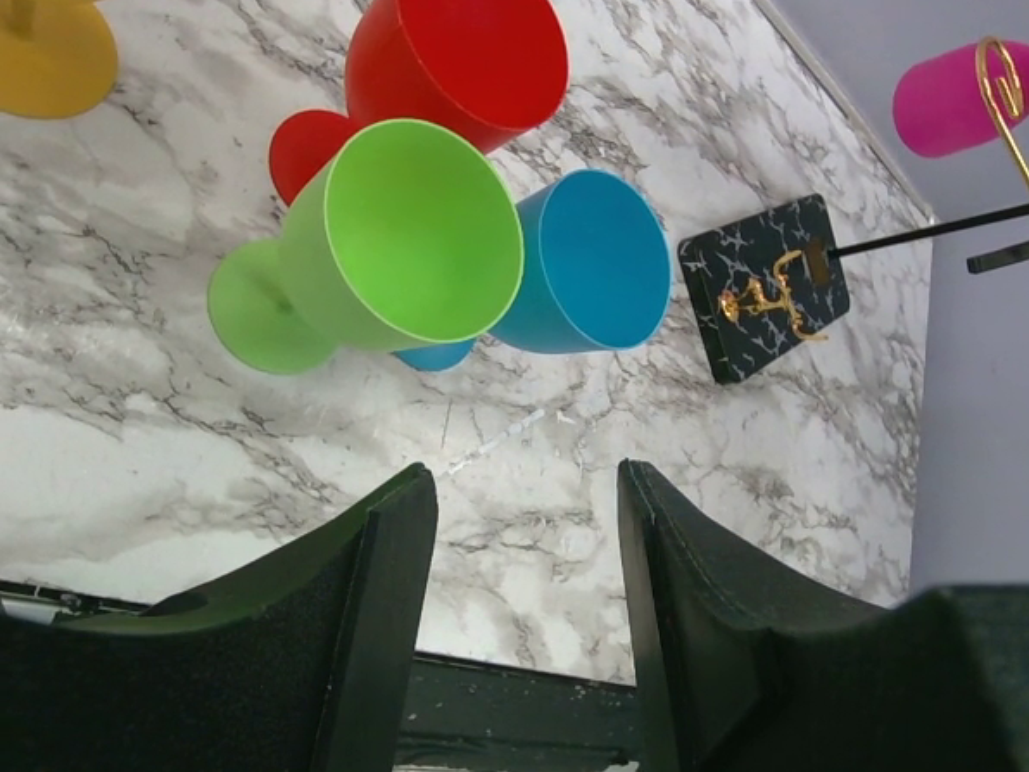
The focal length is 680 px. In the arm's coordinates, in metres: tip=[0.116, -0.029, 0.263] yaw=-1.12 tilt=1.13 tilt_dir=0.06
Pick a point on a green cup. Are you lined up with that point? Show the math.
Green cup: at (397, 253)
Where the gripper would land if it went straight down: (225, 474)
Offset right in the image ~ 0.046 m
Offset up in the image ~ 0.101 m
Image right, in the arm's axes = (cos(yaw), sin(yaw)) = (cos(-1.12), sin(-1.12)) = (0.436, -0.900)
Image up, in the arm's axes = (-sin(yaw), cos(yaw)) = (0.900, 0.436)
Move = offset right * image right + offset up * image up = 0.046 * (0.436, -0.900) + 0.101 * (0.900, 0.436) = (0.111, 0.003) m
Goal = tip + move = (0.116, -0.029) + (0.111, 0.003) = (0.227, -0.026) m
Distance to move = sqrt(0.111**2 + 0.003**2) = 0.111 m
Lined up (within 0.02 m)? 0.111 >= 0.02, so no
